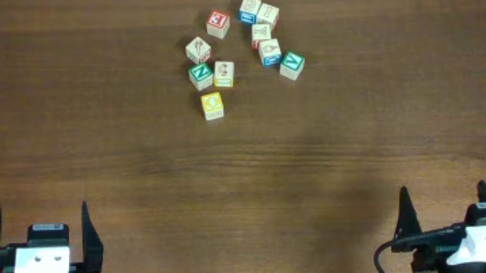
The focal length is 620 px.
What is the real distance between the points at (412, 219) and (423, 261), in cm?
4.9
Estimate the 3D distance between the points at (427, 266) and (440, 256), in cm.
4.0
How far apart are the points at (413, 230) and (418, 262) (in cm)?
4.3
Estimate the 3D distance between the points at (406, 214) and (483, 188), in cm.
11.0
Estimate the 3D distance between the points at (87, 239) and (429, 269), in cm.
41.0
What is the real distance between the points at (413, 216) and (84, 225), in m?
0.391
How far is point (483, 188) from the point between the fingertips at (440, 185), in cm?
5.0
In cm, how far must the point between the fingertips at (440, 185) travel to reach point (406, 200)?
5.9
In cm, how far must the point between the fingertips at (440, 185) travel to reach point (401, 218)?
6.6
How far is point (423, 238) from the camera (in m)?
0.705
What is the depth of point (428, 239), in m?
0.704
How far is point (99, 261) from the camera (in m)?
0.739
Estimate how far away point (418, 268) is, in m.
0.734
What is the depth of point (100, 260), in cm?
73.8
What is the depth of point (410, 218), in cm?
72.5
